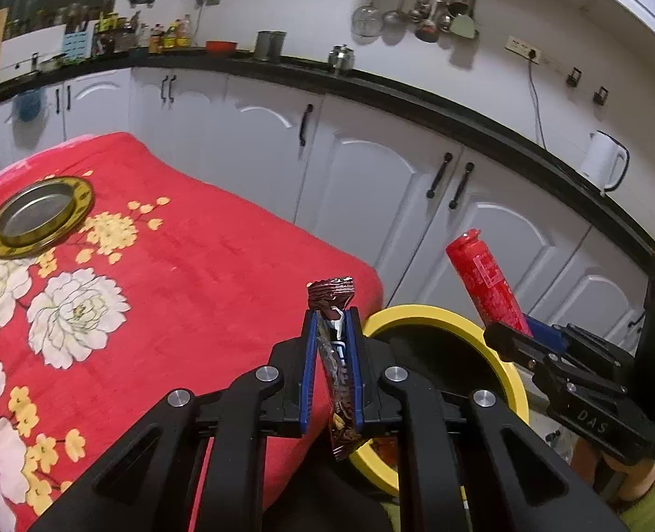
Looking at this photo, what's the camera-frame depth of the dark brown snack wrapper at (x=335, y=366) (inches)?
4.1
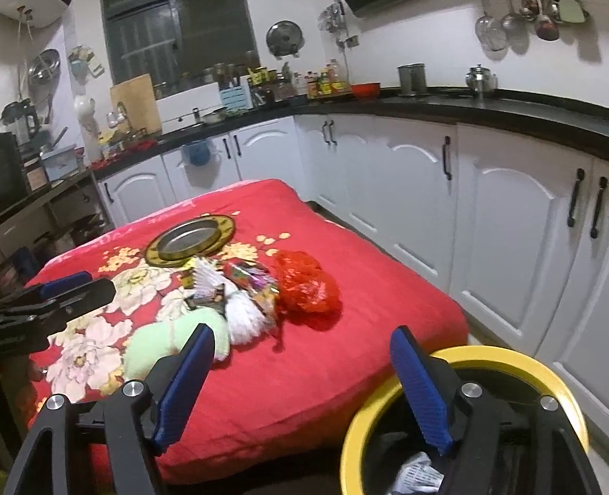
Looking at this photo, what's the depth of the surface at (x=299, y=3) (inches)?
69.7
